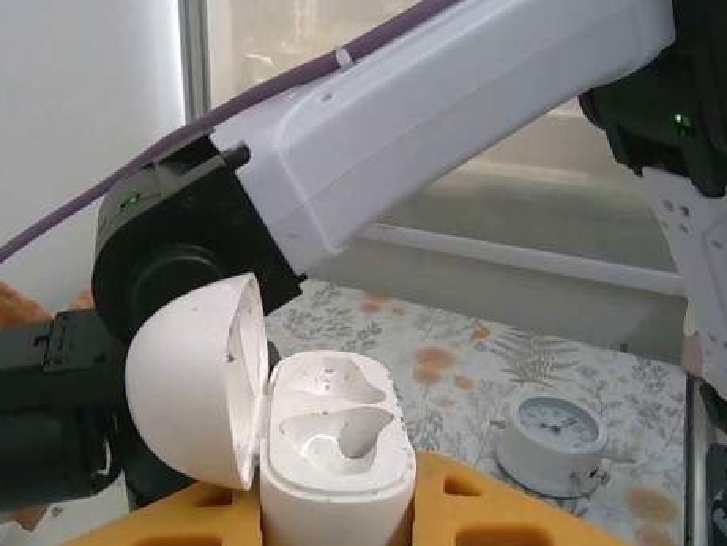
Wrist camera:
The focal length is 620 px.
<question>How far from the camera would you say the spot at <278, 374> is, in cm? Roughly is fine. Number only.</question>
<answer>9</answer>
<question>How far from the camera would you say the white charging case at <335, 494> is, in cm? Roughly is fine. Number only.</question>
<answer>7</answer>
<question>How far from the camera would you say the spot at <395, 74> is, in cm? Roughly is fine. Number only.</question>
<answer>22</answer>
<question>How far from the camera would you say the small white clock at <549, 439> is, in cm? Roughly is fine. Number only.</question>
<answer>51</answer>
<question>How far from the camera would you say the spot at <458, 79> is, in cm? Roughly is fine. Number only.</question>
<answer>23</answer>
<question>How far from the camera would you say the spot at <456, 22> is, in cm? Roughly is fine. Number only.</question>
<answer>23</answer>
